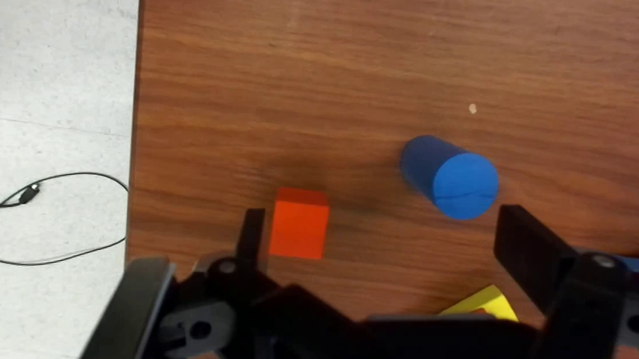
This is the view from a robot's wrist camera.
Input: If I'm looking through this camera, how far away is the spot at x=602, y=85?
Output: 0.239 m.
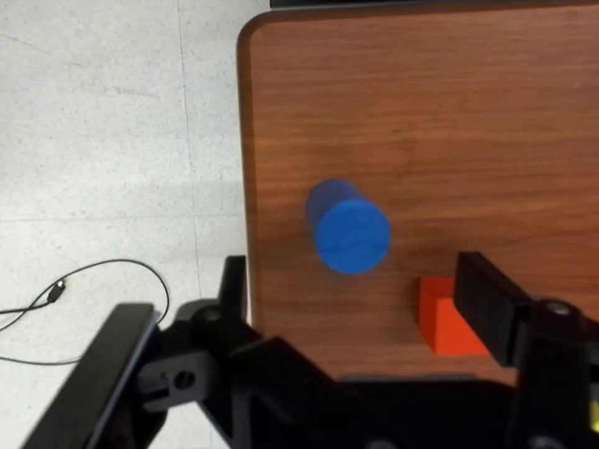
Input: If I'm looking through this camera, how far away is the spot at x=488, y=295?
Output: 0.145 m.
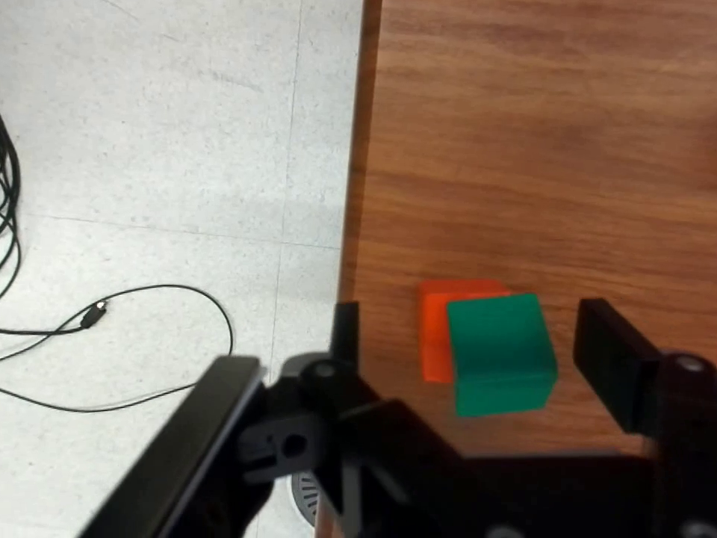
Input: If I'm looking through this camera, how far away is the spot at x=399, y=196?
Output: 0.205 m.
